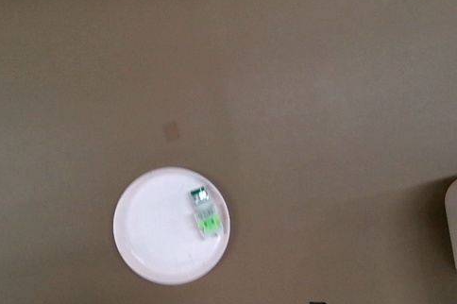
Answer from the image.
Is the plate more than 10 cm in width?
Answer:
yes
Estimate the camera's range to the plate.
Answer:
59.8 cm
